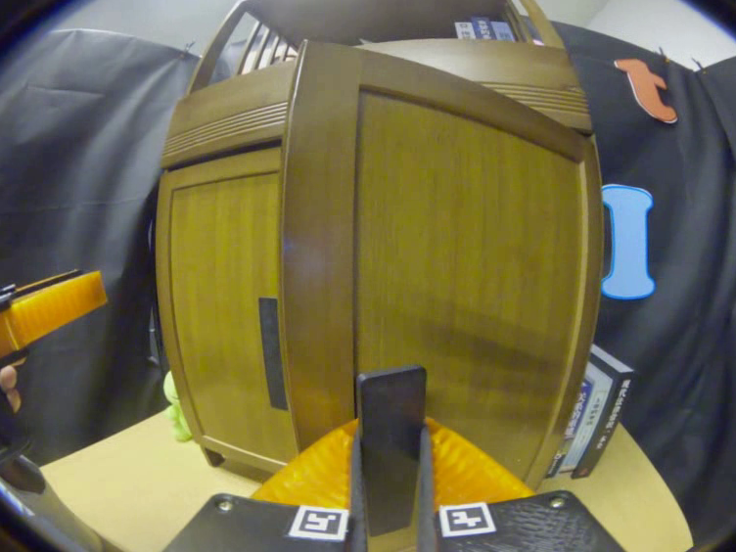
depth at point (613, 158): 52.2 centimeters
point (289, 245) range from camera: 10.9 centimeters
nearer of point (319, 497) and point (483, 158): Point (319, 497)
